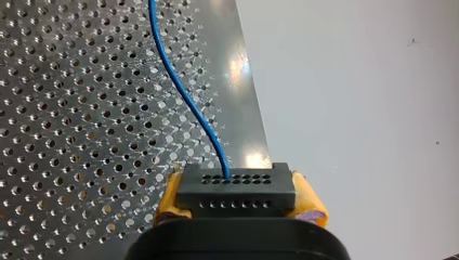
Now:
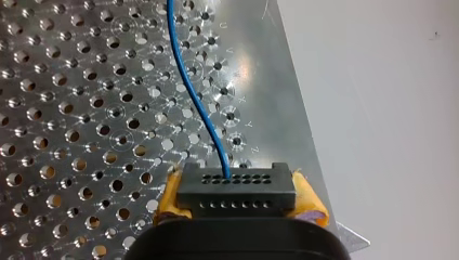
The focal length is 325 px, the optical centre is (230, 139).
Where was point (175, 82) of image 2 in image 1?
[175, 98]
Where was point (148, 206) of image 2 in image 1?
[156, 177]
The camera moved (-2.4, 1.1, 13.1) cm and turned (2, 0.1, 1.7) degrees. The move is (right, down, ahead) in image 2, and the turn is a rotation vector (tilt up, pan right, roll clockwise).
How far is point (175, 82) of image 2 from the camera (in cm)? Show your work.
Same point in image 1: (175, 98)
Lens distortion: small
With the camera's turn undone = (175, 98) rotated by (-2, -0.1, -1.7) degrees = (174, 111)
Disparity in y = 111 - 82 = 29 px
Pixels from centre = 111 - 139 = -28 px
Depth = (focal length · move down - pixels from centre · move ahead) / disparity = (325 · 1.1 - (-28) · 13.1) / 29 = (357.5 - (-366.8)) / 29 = 724.3 / 29 = 25.0 cm
